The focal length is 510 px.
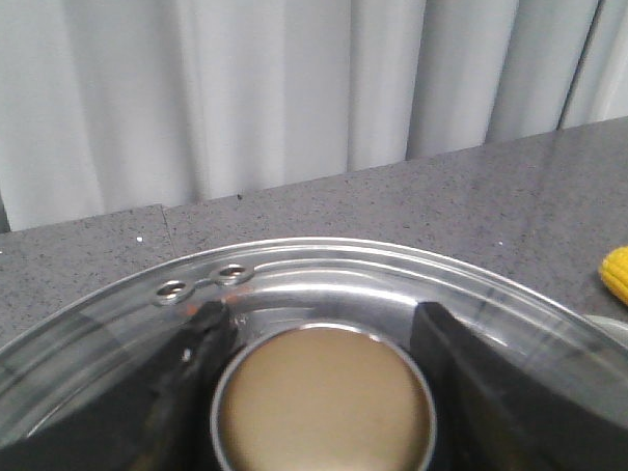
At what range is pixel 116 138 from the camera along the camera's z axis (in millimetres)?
451

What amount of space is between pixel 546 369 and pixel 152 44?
0.382 metres

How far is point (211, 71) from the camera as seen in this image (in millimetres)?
452

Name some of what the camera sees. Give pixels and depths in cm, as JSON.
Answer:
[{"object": "round bronze lid knob", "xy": [324, 409], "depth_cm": 8.6}, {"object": "steel-rimmed lid", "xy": [330, 275], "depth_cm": 21.9}]

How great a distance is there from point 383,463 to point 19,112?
16.87 inches

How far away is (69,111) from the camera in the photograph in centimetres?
41.6

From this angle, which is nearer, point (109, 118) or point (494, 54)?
point (109, 118)

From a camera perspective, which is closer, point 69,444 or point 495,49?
point 69,444

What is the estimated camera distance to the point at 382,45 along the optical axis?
50.0 cm

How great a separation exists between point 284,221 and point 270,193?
0.172 ft

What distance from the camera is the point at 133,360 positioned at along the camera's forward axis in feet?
0.625

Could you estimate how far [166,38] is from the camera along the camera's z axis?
43.2 centimetres

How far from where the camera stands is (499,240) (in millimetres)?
473

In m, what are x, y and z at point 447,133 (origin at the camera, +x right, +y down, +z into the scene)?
(0.163, -0.125, 0.620)

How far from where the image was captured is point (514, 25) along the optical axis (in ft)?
1.883

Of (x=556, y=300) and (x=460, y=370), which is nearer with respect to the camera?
(x=460, y=370)

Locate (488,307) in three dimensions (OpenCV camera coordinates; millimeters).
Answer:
(72, 30, 213)

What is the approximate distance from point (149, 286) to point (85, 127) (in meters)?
0.278
